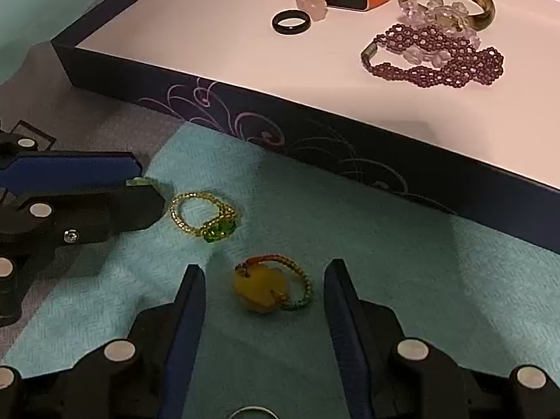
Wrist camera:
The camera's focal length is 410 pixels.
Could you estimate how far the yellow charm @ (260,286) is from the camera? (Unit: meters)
0.122 m
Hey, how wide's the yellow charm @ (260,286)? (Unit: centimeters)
1.7 cm
